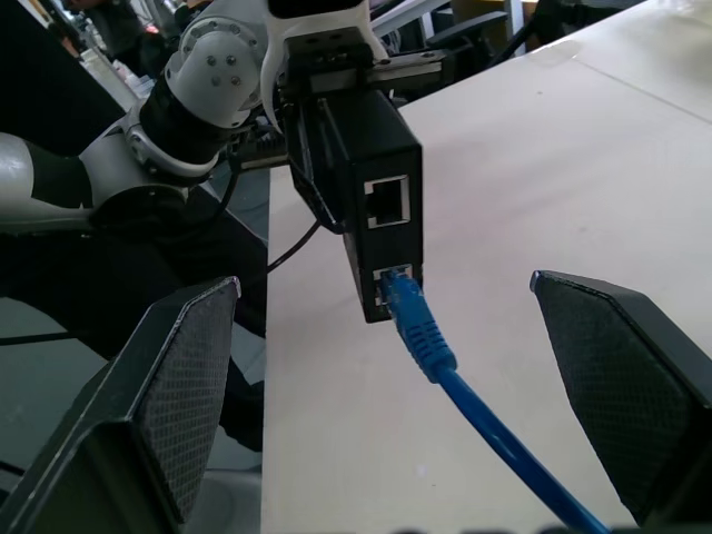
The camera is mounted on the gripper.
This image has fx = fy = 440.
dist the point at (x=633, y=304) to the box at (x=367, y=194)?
7.0 cm
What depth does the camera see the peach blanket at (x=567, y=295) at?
not in view
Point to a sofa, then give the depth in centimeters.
not in view
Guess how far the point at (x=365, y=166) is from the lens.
11.8 cm
